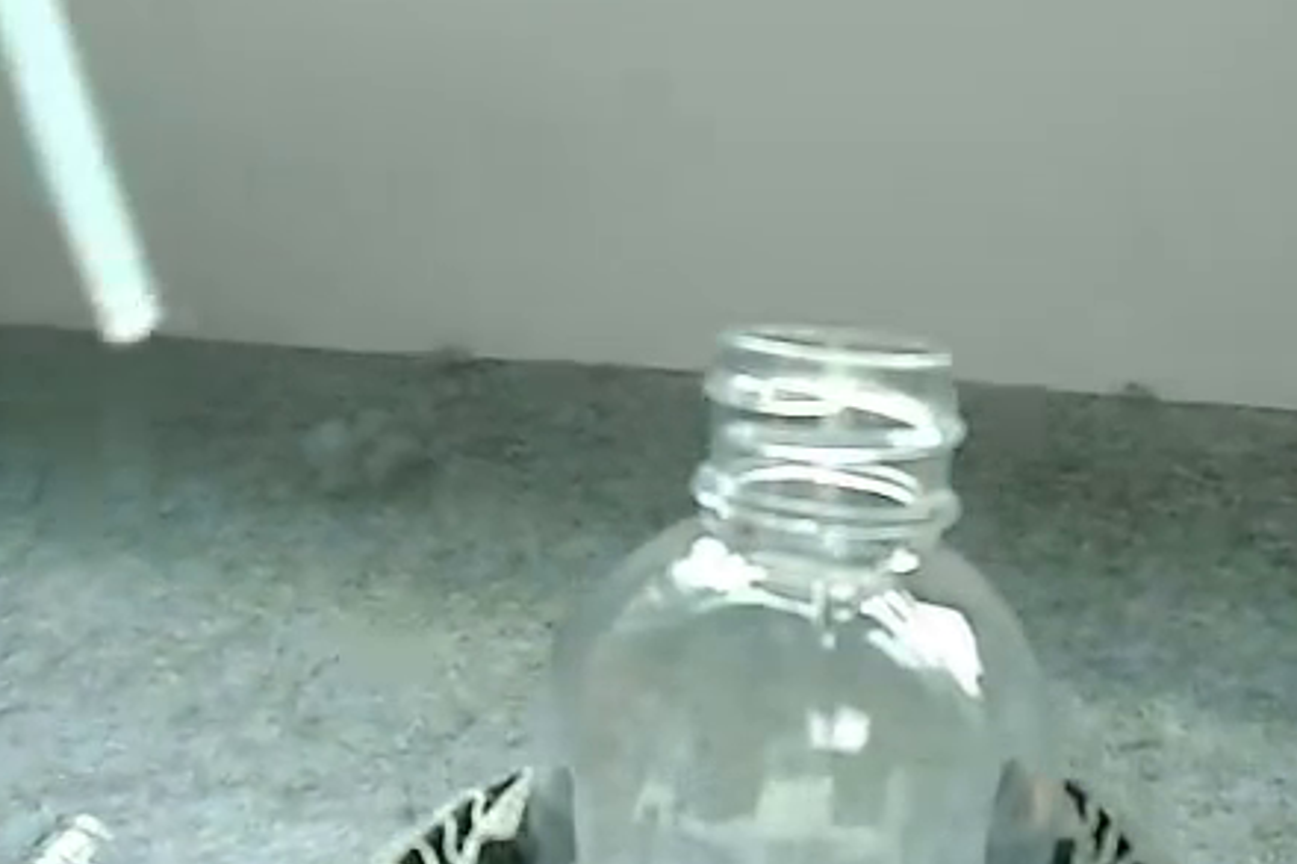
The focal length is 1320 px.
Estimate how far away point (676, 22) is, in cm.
41.7
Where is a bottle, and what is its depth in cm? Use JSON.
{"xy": [791, 815], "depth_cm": 12.3}
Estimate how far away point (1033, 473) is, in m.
0.396
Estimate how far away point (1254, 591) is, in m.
0.341
